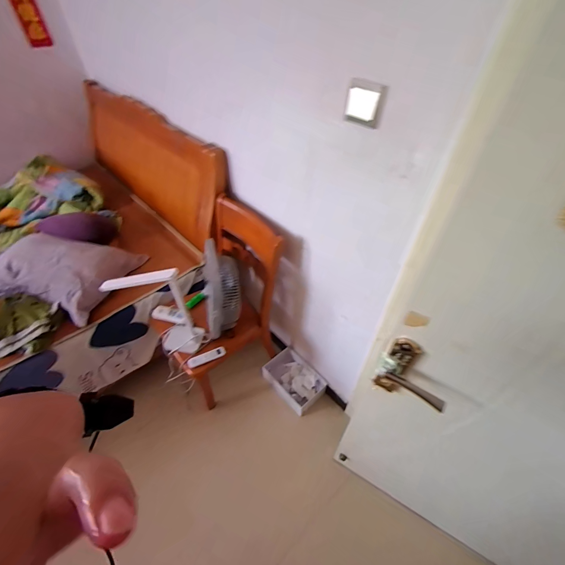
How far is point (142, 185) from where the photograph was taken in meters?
1.727

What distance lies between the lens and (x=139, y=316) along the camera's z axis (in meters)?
1.397

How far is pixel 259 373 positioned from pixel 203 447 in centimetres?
43.4

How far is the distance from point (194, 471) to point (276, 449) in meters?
0.399

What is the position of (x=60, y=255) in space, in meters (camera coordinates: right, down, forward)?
(-1.053, -0.126, 1.400)

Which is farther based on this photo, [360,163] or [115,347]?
[115,347]

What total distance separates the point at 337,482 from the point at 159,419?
2.898ft

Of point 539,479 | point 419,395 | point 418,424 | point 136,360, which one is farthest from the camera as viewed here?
point 136,360

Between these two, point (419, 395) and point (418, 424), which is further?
point (418, 424)

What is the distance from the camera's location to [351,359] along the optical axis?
1277mm

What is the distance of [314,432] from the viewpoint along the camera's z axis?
4.583ft

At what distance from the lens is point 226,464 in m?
1.400

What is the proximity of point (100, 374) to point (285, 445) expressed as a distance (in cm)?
93.4

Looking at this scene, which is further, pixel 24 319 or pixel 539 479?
pixel 24 319

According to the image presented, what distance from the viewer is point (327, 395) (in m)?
1.497

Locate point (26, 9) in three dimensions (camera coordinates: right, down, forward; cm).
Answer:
(-146.5, -156.1, 169.1)

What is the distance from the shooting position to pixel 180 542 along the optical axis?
1233 mm

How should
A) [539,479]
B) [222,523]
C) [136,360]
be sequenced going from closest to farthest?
1. [539,479]
2. [222,523]
3. [136,360]

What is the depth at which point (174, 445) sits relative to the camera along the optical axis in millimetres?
1436

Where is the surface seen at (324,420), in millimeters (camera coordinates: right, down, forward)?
(201, 655, 1406)

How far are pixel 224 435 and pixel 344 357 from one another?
0.721m

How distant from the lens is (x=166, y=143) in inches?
58.28

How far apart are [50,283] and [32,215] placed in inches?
29.46
